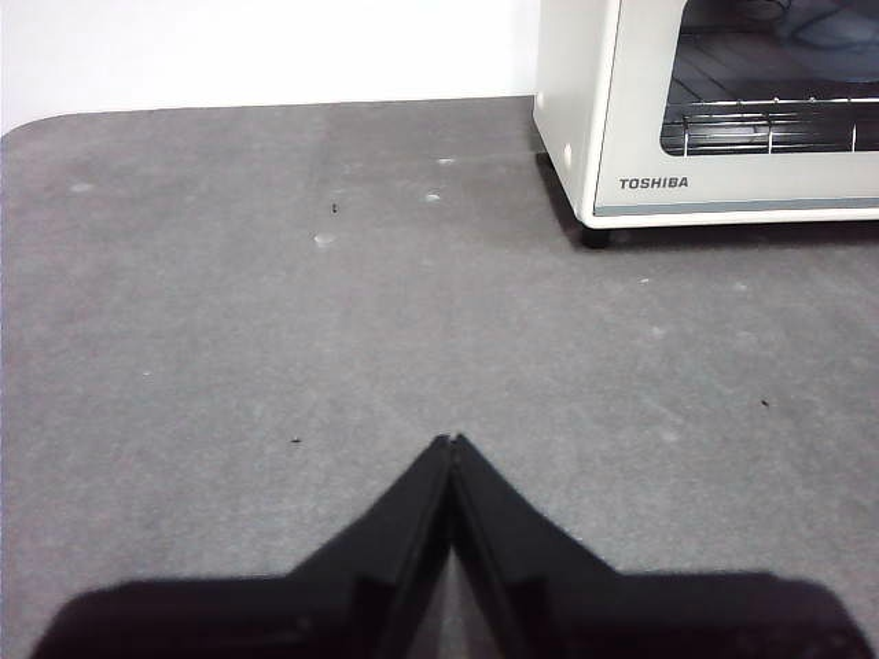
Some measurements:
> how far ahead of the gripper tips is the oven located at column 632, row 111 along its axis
26 cm
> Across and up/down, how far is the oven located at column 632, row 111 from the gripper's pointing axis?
Right 10 cm, then up 6 cm
